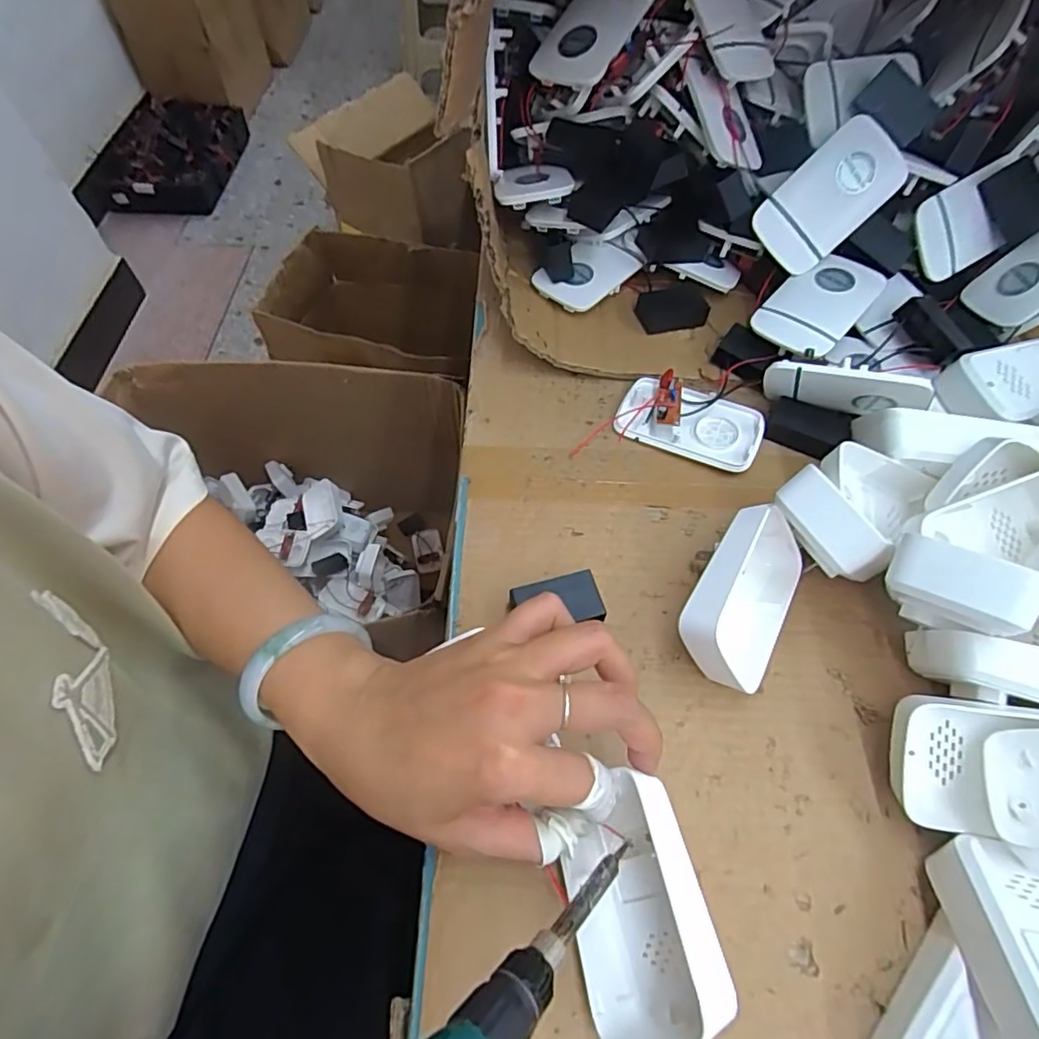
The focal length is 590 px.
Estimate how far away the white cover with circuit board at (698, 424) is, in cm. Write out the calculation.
Endpoints: (620, 401), (759, 448)
Real size ≈ 10.1 cm
Apparent size = √((759 - 620)² + (448 - 401)²) = 147 px
Depth = focal length × real size / apparent size = 590 × 10.1 / 147 = 40.5 cm
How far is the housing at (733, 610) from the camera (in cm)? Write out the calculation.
Endpoints: (773, 503), (708, 679)
Real size ≈ 10.3 cm
Apparent size = √((773 - 708)² + (679 - 503)²) = 188 px
Depth = focal length × real size / apparent size = 590 × 10.3 / 188 = 32.3 cm
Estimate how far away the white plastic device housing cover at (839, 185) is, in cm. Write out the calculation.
Endpoints: (768, 253), (890, 137)
Real size ≈ 11.8 cm
Apparent size = √((890 - 768)² + (253 - 137)²) = 168 px
Depth = focal length × real size / apparent size = 590 × 11.8 / 168 = 41.4 cm
